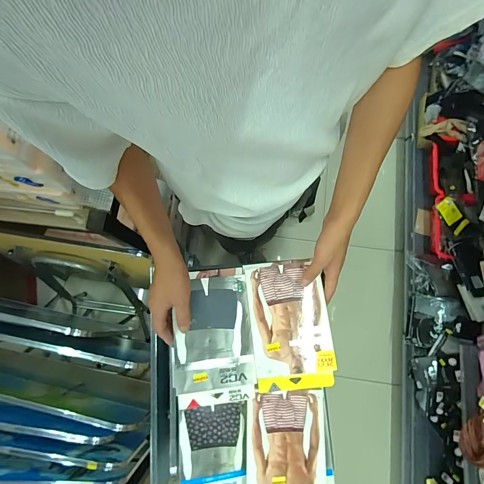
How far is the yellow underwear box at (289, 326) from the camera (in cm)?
52.6
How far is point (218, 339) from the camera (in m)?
0.503
